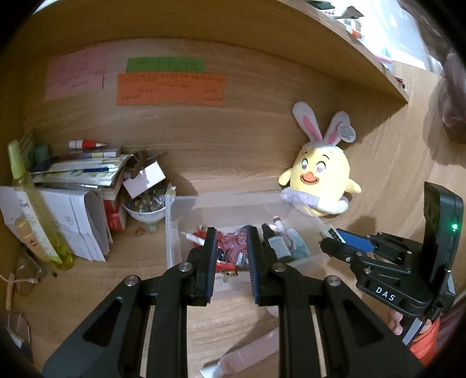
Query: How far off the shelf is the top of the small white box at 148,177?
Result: ~11.7 cm
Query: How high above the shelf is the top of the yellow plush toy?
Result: ~24.1 cm
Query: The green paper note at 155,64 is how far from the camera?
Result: ~23.9 cm
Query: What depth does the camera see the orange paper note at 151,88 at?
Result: ~26.2 cm
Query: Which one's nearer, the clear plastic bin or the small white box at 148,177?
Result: the small white box
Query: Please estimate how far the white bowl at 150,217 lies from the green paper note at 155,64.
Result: ~27.5 cm
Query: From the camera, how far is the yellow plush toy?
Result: ~35.9 cm
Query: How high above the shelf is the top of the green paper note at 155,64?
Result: ~29.7 cm
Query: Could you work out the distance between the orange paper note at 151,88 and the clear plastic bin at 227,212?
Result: ~27.4 cm
